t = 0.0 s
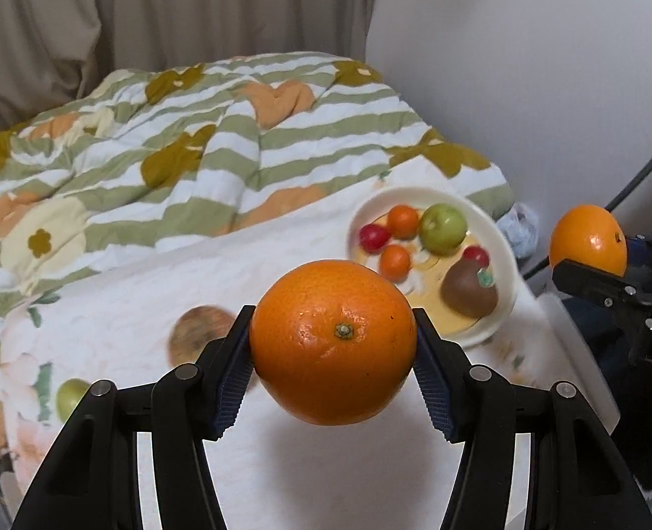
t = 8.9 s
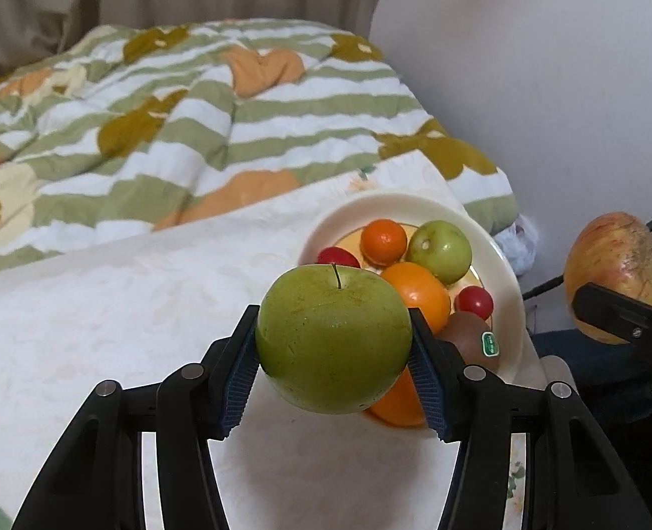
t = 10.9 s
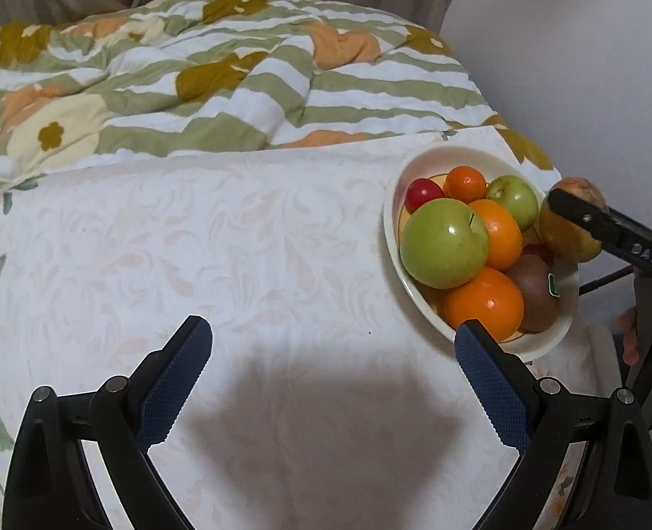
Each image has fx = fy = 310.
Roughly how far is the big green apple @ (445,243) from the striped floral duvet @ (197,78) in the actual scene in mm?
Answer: The big green apple @ (445,243) and the striped floral duvet @ (197,78) are 587 mm apart.
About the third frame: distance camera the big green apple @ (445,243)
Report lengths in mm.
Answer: The big green apple @ (445,243) lies at roughly 155 mm from the camera.
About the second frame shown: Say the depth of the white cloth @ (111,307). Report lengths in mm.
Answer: Along the camera's viewing axis, the white cloth @ (111,307) is 197 mm out.
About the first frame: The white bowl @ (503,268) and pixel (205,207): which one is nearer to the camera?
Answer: Looking at the white bowl @ (503,268) and pixel (205,207), what sits nearer the lens is the white bowl @ (503,268).
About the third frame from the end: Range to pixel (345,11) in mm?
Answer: The camera's distance to pixel (345,11) comes out to 1020 mm.
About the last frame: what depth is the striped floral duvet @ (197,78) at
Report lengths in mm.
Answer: Judging by eye, the striped floral duvet @ (197,78) is 494 mm from the camera.
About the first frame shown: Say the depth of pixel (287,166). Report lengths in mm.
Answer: Along the camera's viewing axis, pixel (287,166) is 665 mm out.
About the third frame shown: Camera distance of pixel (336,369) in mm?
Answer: Judging by eye, pixel (336,369) is 192 mm from the camera.
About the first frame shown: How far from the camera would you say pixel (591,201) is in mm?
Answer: The distance from the camera to pixel (591,201) is 535 mm.
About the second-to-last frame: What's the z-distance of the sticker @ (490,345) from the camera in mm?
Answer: Relative to the camera, the sticker @ (490,345) sits at a depth of 190 mm.
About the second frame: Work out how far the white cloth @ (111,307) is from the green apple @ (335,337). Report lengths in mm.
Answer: Straight-line distance, the white cloth @ (111,307) to the green apple @ (335,337): 205 mm.
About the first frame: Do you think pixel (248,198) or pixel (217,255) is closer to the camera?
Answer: Of pixel (248,198) and pixel (217,255), the one in front from the camera's view is pixel (217,255).
